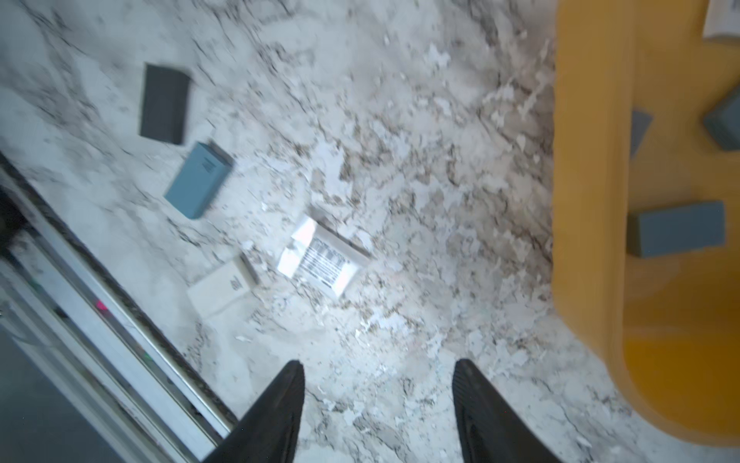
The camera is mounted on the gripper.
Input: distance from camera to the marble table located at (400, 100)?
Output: 6.5 inches.
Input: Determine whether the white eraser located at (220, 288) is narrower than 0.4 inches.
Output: No.
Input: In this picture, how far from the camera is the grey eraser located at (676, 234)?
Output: 5.9 inches.
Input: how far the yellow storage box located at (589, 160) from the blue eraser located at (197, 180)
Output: 8.9 inches.
